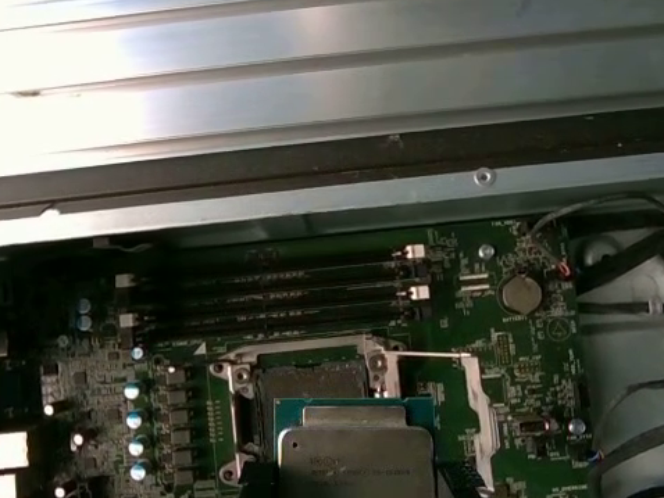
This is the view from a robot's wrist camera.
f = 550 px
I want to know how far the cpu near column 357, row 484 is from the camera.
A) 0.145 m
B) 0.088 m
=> A
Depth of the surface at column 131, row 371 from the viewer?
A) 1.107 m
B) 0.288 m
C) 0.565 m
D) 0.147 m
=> B
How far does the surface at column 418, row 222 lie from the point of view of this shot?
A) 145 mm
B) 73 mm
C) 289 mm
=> C
